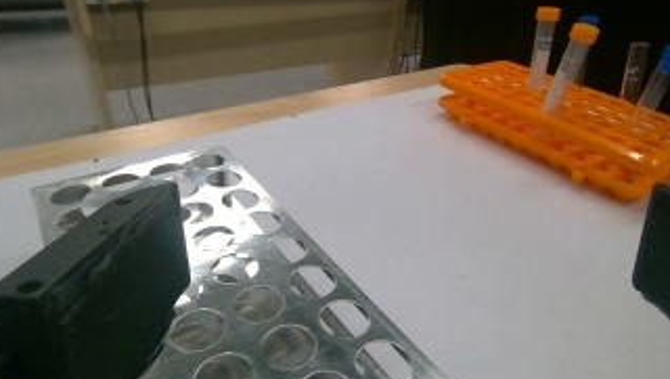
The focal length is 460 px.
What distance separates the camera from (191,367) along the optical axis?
15.1cm

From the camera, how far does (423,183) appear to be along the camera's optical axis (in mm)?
396

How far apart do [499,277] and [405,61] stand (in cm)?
183.1

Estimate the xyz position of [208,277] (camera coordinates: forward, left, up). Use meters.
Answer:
(0.186, 0.051, -0.035)

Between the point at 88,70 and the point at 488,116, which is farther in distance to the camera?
the point at 88,70

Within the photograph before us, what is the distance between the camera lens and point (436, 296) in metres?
0.281

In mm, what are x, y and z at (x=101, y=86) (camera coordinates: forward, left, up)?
(1500, 746, 329)

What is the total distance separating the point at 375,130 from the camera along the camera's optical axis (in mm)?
485

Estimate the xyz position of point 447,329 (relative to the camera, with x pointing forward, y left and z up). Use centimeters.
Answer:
(25.9, -6.5, -8.1)

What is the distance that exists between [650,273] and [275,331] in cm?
12.0

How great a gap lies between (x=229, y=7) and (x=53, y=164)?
1.275 meters

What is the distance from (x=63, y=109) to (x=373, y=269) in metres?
2.336

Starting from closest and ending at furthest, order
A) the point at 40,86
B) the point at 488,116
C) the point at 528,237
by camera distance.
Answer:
the point at 528,237, the point at 488,116, the point at 40,86

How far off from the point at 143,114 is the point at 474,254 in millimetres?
1516

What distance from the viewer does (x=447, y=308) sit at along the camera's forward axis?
0.272m

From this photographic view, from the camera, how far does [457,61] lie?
1.531 meters

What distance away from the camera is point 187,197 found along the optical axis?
23.4 centimetres

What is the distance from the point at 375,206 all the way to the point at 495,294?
0.119 metres

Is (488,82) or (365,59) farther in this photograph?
(365,59)

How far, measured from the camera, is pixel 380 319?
17.2 cm

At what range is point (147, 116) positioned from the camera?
1605 mm

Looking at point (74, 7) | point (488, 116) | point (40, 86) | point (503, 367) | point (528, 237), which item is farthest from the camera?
point (40, 86)
